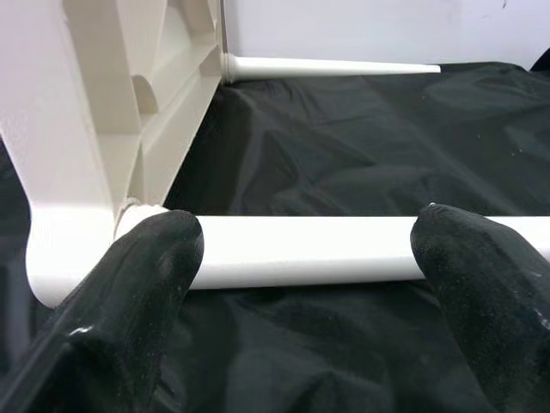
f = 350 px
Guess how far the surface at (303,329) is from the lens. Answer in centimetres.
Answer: 14.9 centimetres.
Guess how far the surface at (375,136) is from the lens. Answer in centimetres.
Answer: 33.5 centimetres.
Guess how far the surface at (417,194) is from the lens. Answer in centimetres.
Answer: 23.9 centimetres.
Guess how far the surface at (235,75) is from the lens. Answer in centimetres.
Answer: 57.7 centimetres.
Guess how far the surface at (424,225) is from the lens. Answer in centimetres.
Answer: 9.5 centimetres.
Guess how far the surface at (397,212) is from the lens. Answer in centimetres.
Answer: 22.1 centimetres.
